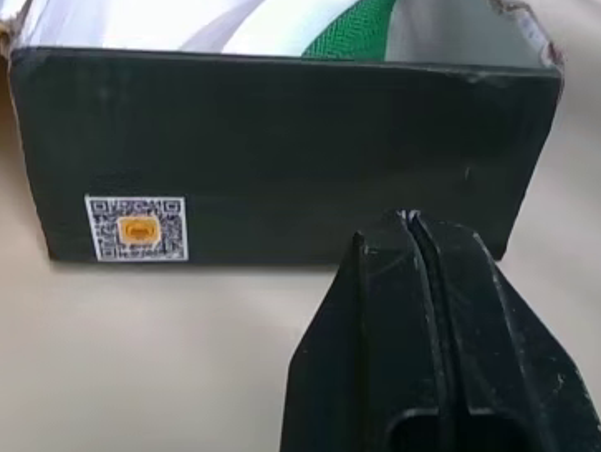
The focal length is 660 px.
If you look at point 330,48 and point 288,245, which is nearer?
point 288,245

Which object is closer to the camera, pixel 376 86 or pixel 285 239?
pixel 376 86

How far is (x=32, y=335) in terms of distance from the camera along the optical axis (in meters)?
0.174

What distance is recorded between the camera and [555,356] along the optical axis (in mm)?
67

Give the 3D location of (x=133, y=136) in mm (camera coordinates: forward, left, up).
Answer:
(158, 39, 21)

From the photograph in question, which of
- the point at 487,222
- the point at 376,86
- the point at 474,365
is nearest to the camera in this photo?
the point at 474,365

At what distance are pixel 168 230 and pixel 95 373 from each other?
0.040 m

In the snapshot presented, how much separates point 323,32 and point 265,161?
0.081 meters

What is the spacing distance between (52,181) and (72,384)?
50mm

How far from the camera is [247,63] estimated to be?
14.7 cm

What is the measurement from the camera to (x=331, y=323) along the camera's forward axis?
0.244 ft

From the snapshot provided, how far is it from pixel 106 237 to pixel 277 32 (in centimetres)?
8.6

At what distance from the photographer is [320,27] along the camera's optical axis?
22.4cm

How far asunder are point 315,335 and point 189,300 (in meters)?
0.114

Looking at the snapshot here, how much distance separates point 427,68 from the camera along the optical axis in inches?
5.90

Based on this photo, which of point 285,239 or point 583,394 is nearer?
point 583,394

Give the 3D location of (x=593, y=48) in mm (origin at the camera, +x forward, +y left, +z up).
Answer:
(300, -141, 85)

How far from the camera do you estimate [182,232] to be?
181mm

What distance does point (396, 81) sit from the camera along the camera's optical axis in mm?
151

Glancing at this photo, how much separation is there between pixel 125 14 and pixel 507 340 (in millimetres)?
249

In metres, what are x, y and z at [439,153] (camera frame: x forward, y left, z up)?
(0.165, -0.035, 0.019)

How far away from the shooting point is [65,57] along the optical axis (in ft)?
0.474

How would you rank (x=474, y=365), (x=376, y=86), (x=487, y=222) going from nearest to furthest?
(x=474, y=365) → (x=376, y=86) → (x=487, y=222)
